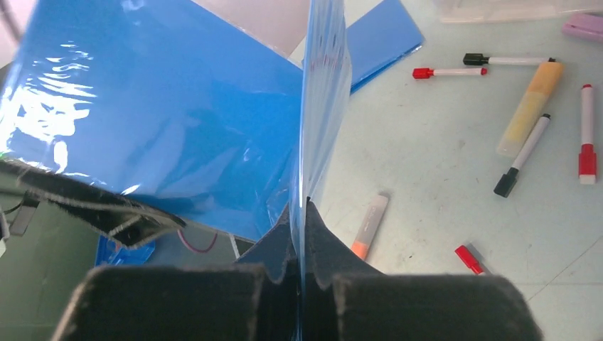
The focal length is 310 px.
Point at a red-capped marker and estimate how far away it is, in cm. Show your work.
Position in the image: (424, 72)
Edges: (412, 74), (486, 69)
Size in the image = sqrt((486 - 412)^2 + (74 - 69)^2) = 74 px
True size ≈ 10.2 cm
Distance from the camera = focal length * true size / size in the image = 310 * 10.2 / 74 = 42.7 cm
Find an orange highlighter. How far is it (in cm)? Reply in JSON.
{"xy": [371, 222], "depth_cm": 43.6}
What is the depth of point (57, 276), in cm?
144.1
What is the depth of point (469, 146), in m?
0.393
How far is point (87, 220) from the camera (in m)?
0.250
